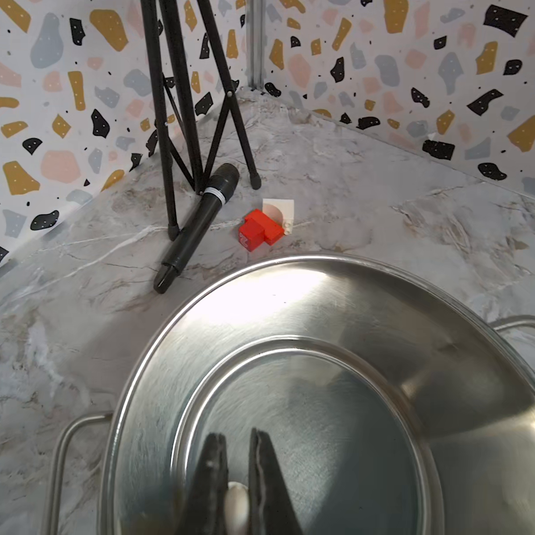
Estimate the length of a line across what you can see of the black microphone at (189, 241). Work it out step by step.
Actual size ~ 22.7 cm
Endpoints: (160, 293), (233, 165)
Size in the image = sqrt((233 - 160)**2 + (293 - 165)**2) = 147 px
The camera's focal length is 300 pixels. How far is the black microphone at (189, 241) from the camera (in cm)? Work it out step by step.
Distance from the camera = focal length * actual size / size in the image = 300 * 22.7 / 147 = 46.3 cm
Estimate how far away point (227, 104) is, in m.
0.397
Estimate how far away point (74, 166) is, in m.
0.502
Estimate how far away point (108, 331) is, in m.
0.394
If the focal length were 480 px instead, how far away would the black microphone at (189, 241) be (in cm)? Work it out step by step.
Distance from the camera = focal length * actual size / size in the image = 480 * 22.7 / 147 = 74.1 cm
